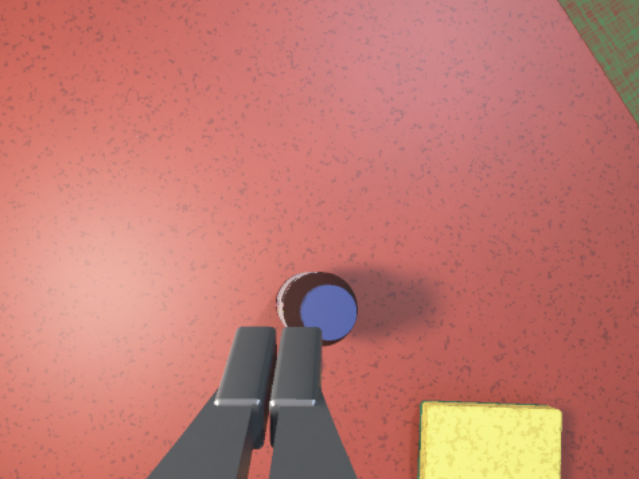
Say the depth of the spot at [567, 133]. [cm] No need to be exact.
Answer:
Around 59 cm.
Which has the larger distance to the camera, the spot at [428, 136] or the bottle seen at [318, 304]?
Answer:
The spot at [428, 136].
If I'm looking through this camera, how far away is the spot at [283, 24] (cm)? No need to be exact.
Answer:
Around 57 cm.
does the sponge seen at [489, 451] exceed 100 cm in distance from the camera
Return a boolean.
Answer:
False
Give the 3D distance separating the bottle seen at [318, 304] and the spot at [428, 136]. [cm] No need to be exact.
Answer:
Around 21 cm.
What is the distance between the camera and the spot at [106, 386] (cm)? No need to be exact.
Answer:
Around 55 cm.
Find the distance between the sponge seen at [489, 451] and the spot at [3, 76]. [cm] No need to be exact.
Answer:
Around 43 cm.
